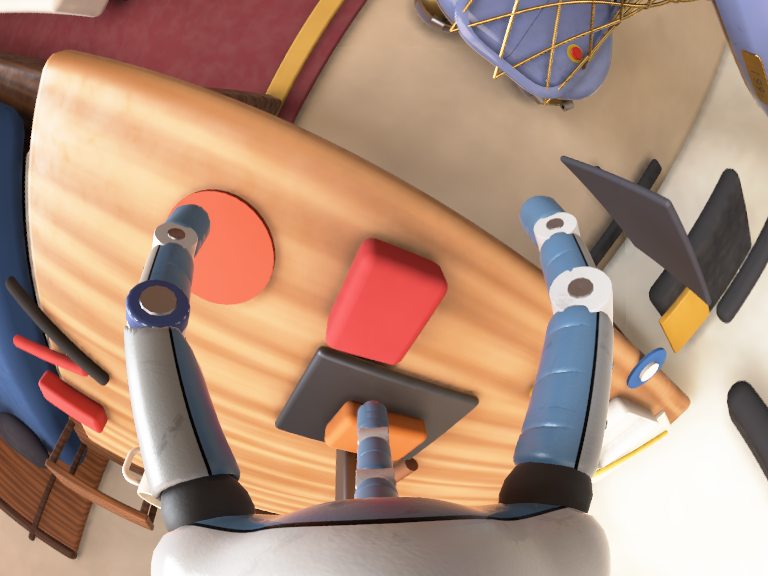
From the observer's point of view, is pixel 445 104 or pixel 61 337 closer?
pixel 61 337

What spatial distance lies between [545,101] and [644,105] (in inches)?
27.88

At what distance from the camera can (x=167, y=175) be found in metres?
0.17

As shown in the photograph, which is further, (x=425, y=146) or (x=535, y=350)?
(x=425, y=146)

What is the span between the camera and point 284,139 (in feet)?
0.55

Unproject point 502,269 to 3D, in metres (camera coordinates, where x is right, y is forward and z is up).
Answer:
(0.091, 0.226, 0.014)

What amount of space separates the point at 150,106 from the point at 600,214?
130.4cm

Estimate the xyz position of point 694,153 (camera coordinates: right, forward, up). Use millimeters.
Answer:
(1311, 734, 568)

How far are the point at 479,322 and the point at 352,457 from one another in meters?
0.19

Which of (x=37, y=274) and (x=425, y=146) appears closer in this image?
(x=37, y=274)

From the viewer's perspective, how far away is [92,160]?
146 mm

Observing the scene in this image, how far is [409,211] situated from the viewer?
19.7cm

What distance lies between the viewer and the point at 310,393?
266mm

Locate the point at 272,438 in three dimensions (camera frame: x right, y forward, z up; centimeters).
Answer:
(-13.7, 33.2, -18.5)

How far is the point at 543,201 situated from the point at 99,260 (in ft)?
1.07

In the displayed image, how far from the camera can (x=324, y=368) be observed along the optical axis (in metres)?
0.25

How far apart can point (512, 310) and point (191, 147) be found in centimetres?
27.3

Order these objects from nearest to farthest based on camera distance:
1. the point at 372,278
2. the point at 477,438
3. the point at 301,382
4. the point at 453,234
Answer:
the point at 372,278 → the point at 453,234 → the point at 301,382 → the point at 477,438

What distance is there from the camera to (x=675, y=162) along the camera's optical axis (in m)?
0.83

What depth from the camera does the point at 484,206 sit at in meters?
0.94

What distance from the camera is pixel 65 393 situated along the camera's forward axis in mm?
264

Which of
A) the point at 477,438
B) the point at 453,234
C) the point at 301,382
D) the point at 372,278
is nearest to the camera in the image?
the point at 372,278

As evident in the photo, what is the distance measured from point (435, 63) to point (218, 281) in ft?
2.74
